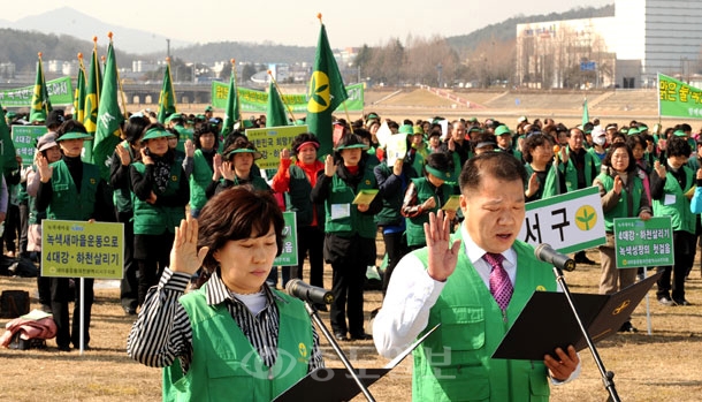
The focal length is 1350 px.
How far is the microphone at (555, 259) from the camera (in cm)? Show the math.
Edges: (536, 248), (575, 268)
Physical span parallel to the image plane ≈ 14.2 cm
Span in the image = √((575 - 536)² + (268 - 248)²) = 44 px
Distance = focal length × physical span / span in the image = 1350 × 14.2 / 44 = 435.7 cm
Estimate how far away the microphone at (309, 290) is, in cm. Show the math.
Edges: (285, 284), (332, 302)
Physical span parallel to the image plane ≈ 14.2 cm
Span in the image = √((332 - 285)² + (302 - 284)²) = 50 px
Distance = focal length × physical span / span in the image = 1350 × 14.2 / 50 = 383.4 cm
